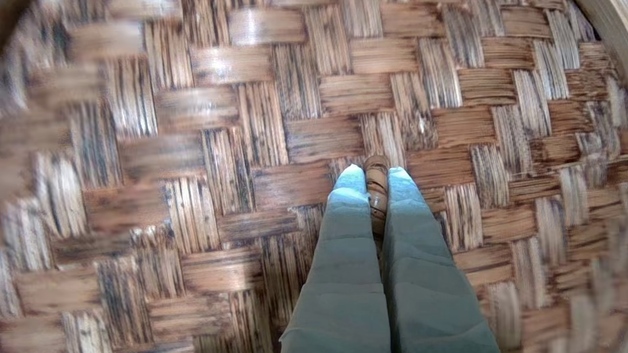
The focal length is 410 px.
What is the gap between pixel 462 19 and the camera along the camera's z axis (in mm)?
154

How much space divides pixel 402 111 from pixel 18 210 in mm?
128

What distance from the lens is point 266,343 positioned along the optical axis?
0.432 ft

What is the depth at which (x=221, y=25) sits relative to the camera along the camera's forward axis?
14.2cm

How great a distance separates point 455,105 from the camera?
0.149m

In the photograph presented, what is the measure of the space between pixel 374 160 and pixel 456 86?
0.044 meters

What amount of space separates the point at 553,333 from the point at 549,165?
63 mm

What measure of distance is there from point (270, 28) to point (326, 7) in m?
0.022

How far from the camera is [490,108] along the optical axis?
0.151 metres

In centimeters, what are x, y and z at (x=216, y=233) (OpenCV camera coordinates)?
(-3.1, 1.9, 13.2)

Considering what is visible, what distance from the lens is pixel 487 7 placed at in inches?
6.12

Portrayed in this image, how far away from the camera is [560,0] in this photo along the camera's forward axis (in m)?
0.159

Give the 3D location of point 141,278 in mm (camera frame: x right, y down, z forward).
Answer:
(-54, 32, 129)

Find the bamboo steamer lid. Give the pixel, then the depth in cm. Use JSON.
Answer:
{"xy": [188, 157], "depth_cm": 13.5}

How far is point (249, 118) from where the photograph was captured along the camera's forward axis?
0.139m
